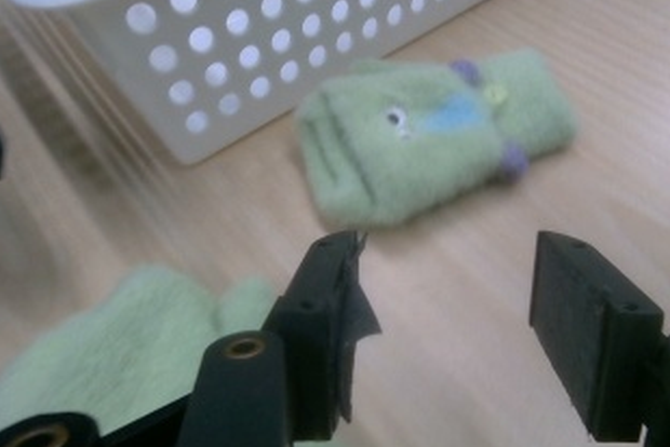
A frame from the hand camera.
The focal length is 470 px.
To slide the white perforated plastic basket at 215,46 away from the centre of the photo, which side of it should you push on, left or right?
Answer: right
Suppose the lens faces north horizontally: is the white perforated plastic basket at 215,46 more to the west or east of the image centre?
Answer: west
